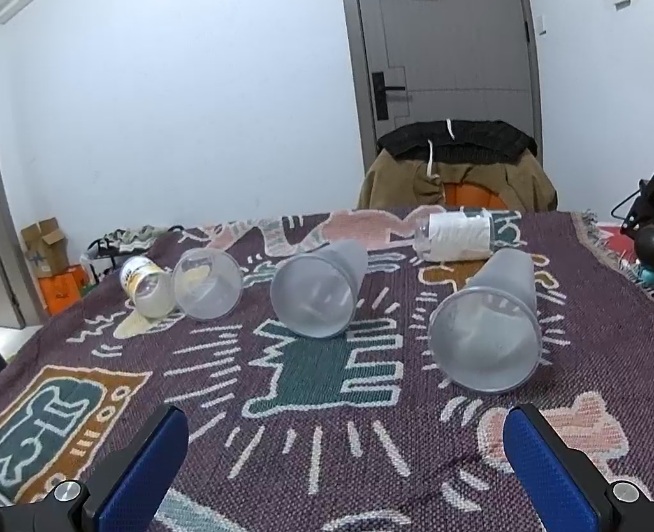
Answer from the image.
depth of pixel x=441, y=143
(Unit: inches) The depth is 45.3 inches.
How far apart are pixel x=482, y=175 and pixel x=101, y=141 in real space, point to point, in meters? My estimate is 2.124 meters.
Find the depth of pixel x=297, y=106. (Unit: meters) I'd say 1.826 meters.
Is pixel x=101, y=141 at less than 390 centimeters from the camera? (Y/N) Y.
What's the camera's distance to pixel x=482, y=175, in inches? Approximately 43.5 inches.
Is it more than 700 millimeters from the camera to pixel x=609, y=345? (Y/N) N.
